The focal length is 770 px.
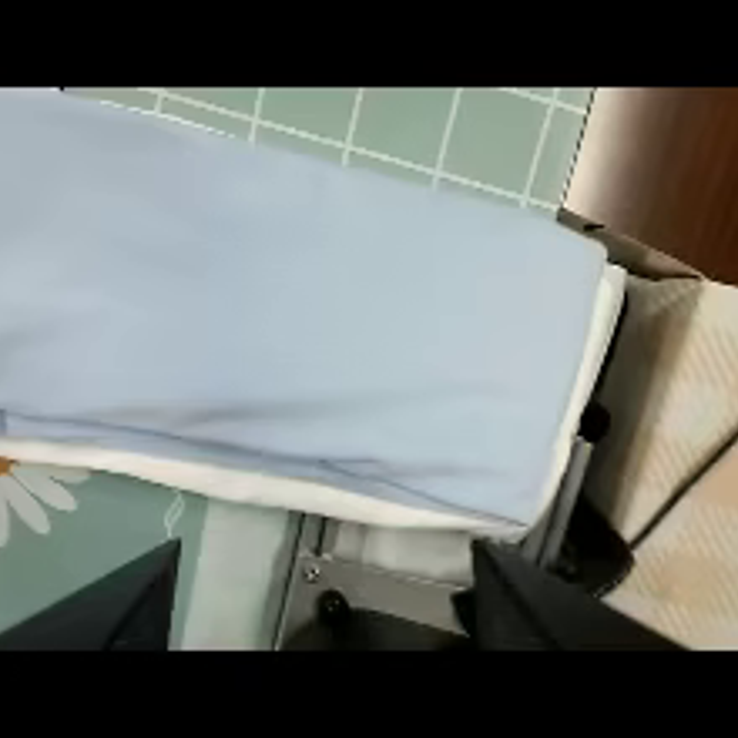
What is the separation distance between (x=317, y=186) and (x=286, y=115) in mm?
44

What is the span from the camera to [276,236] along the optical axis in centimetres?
45.6

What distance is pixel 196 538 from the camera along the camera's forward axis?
483mm

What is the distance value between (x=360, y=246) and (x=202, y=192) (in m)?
0.097

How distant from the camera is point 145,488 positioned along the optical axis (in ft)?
1.564

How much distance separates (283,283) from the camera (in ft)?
1.506

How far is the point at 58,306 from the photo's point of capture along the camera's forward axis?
440 millimetres

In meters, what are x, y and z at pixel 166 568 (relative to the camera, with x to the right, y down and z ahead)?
(-0.047, 0.046, 0.174)

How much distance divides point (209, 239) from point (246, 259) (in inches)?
0.96

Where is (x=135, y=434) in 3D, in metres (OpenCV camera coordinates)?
(-0.143, 0.040, 0.463)

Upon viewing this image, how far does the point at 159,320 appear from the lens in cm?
44.9

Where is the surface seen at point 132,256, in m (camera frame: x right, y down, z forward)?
(-0.138, -0.066, 0.444)

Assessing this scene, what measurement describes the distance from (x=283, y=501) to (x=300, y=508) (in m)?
0.011

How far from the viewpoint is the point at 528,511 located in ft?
1.610

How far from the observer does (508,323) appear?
477mm

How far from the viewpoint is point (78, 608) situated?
143 mm

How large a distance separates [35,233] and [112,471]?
14.7 centimetres

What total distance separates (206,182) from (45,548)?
24.9 centimetres
